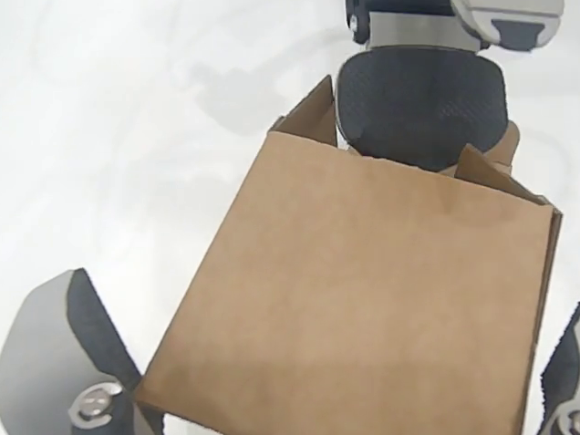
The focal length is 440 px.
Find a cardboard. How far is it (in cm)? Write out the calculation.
Position in the image: (356, 327)
Edge pixels: (217, 234), (532, 357)
Size in pixels = √((532 - 217)² + (357 - 234)²) = 338 px
True size ≈ 8.3 cm
Distance from the camera = focal length · true size / size in pixels = 440 · 8.3 / 338 = 10.8 cm
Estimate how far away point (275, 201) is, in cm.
11.7
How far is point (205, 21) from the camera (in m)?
0.266
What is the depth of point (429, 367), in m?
0.095
